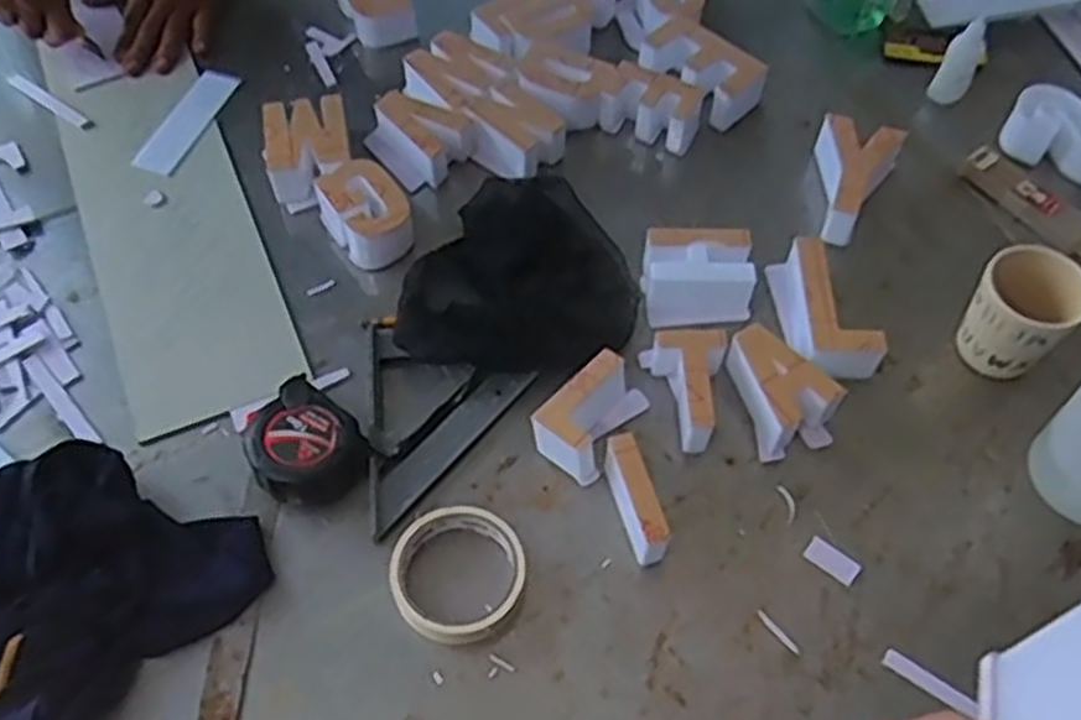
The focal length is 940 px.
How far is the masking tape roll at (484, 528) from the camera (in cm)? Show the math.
Edges: (457, 505), (457, 645)
Physical span ≈ 9.5 cm
Apparent span = 645 - 505 = 140 px
Distance from the camera = focal length · physical span / apparent span = 940 · 9.5 / 140 = 63.8 cm
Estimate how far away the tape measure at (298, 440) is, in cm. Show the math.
Edges: (261, 408), (347, 492)
Physical span ≈ 8.8 cm
Apparent span = √((347 - 261)² + (492 - 408)²) = 120 px
Distance from the camera = focal length · physical span / apparent span = 940 · 8.8 / 120 = 68.9 cm
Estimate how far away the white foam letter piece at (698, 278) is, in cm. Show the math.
Edges: (640, 278), (757, 278)
Physical span ≈ 9.5 cm
Apparent span = 757 - 640 = 117 px
Distance from the camera = focal length · physical span / apparent span = 940 · 9.5 / 117 = 76.3 cm
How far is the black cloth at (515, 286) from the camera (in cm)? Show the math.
Edges: (400, 291), (638, 291)
Physical span ≈ 19.6 cm
Apparent span = 638 - 400 = 238 px
Distance from the camera = focal length · physical span / apparent span = 940 · 19.6 / 238 = 77.4 cm
